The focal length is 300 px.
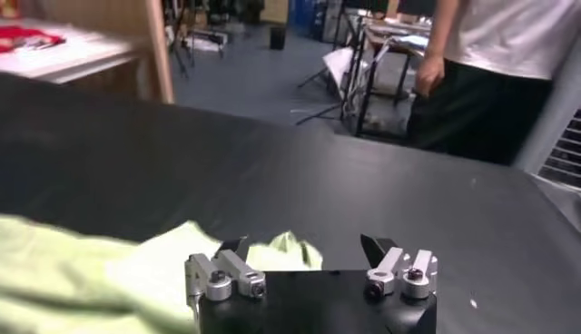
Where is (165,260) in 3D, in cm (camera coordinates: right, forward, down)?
(-12.5, 29.4, 8.6)

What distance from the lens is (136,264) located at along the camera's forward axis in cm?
28.1

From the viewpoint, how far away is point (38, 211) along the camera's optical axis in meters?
0.360

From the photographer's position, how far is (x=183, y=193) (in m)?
0.415

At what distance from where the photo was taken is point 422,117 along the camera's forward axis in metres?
1.014

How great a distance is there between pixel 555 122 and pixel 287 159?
91.7cm

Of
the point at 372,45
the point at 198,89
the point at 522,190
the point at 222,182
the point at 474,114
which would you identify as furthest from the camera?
the point at 198,89

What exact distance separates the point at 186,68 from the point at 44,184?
358.8 centimetres

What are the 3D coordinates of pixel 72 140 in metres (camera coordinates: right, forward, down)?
(-0.370, 0.498, -0.054)

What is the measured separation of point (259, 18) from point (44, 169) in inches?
311.30

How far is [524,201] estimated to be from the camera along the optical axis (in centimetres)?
48.3

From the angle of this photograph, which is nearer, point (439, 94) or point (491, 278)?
point (491, 278)

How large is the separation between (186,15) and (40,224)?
4.995 meters

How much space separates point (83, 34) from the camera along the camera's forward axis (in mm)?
1082

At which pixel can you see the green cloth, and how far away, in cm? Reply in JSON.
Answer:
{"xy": [82, 271], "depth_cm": 27.6}

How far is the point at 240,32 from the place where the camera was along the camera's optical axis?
18.618ft

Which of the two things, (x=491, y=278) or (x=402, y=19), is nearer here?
(x=491, y=278)

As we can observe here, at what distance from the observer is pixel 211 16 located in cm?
564.8
